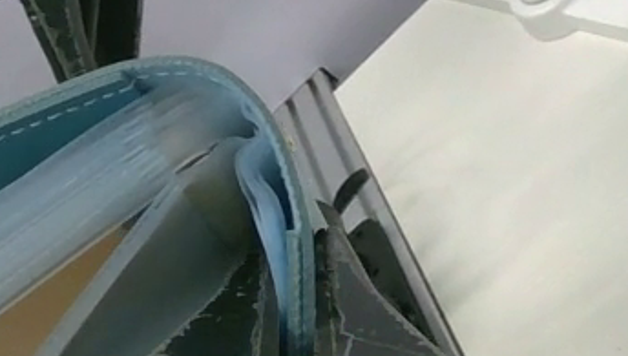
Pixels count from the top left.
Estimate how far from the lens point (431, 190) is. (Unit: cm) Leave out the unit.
57.8

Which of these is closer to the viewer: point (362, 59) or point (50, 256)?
point (50, 256)

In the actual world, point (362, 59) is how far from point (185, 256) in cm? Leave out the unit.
66.9

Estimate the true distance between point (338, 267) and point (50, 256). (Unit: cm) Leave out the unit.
4.1

